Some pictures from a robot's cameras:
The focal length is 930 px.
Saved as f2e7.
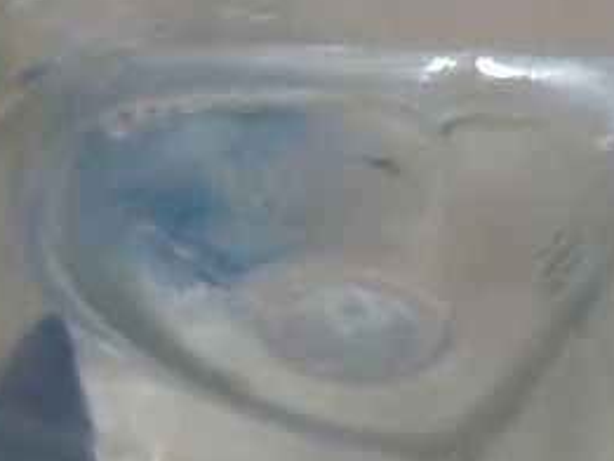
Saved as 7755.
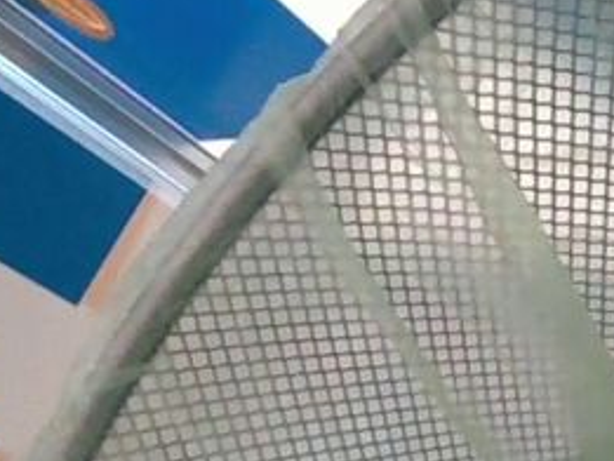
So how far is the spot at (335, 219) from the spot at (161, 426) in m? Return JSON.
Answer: {"result_m": 0.05}
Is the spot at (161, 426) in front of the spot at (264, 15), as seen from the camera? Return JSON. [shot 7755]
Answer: {"result": true}
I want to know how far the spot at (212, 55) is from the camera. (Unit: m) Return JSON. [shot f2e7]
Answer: {"result_m": 0.25}
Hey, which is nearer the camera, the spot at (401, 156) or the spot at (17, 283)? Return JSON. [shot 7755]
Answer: {"result": "spot at (401, 156)"}
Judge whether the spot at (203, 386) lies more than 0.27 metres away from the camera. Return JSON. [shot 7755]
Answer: {"result": false}
